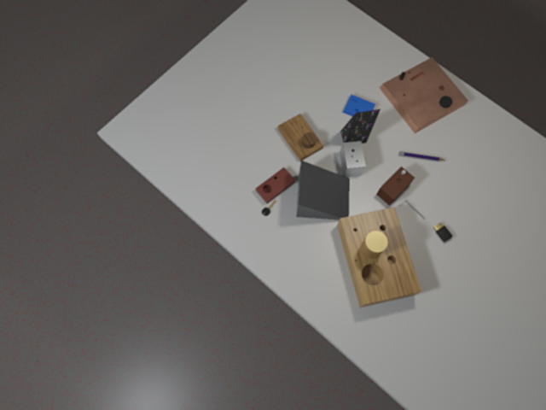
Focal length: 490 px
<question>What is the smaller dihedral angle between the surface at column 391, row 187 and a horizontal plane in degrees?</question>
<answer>0°</answer>
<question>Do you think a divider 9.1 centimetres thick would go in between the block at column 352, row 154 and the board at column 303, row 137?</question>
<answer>no</answer>
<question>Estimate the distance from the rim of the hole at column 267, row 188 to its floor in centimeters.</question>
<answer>1.6 centimetres</answer>
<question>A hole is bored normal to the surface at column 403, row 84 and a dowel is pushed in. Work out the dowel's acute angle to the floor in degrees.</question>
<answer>90°</answer>
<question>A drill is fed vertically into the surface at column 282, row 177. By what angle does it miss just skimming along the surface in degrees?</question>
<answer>90°</answer>
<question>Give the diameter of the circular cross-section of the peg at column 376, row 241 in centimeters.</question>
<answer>4.7 centimetres</answer>
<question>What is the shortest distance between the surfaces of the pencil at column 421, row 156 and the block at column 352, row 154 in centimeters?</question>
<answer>10.1 centimetres</answer>
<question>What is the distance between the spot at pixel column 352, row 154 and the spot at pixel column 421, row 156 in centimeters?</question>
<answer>18.7 centimetres</answer>
